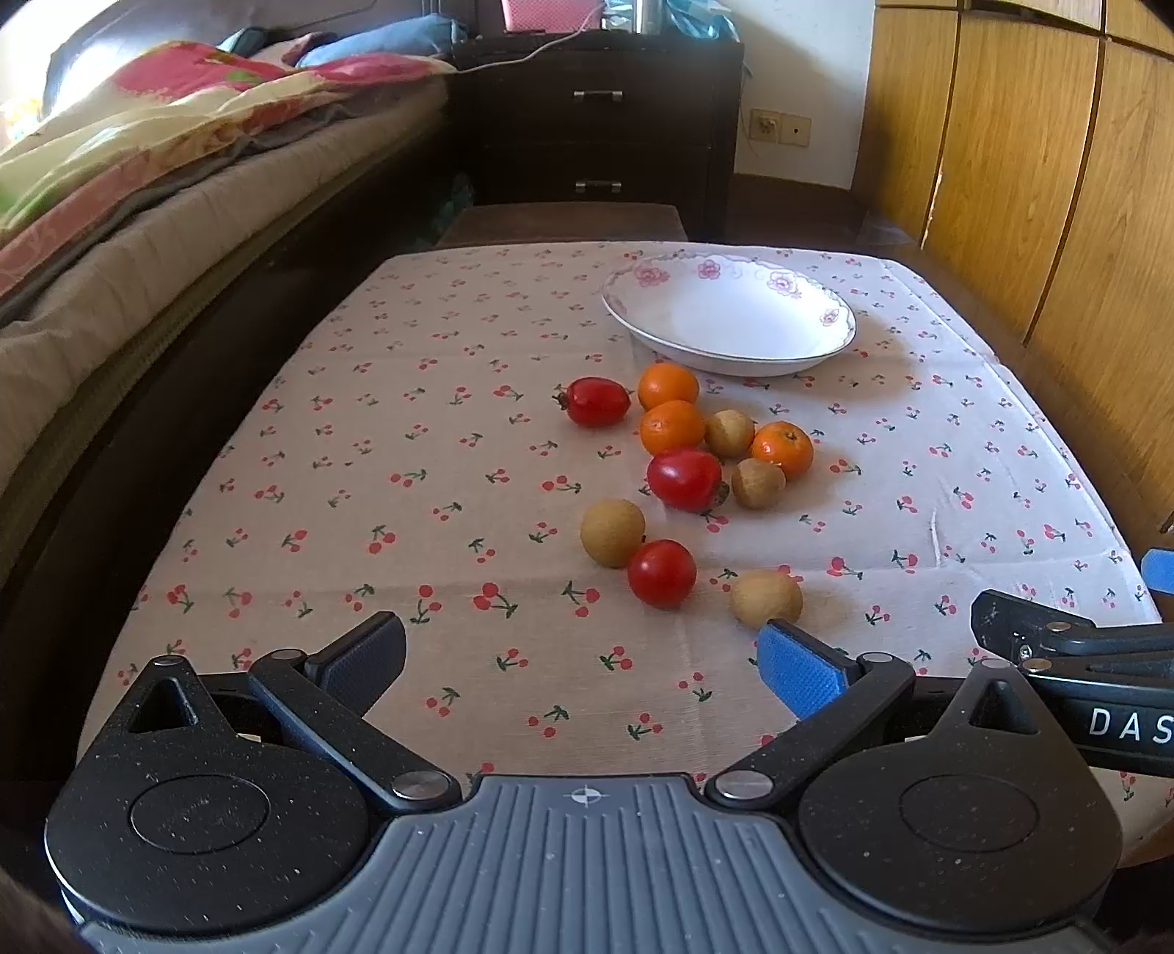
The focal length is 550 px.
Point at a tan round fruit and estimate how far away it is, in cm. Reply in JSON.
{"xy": [609, 531], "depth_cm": 22.7}
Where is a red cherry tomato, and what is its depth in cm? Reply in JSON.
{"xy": [662, 571], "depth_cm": 21.2}
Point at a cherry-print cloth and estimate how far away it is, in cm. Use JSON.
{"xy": [409, 468], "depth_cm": 28.1}
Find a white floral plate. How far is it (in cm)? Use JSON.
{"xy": [711, 312], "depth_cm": 39.8}
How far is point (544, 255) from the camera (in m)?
0.508
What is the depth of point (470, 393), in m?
0.330
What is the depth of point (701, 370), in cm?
34.7
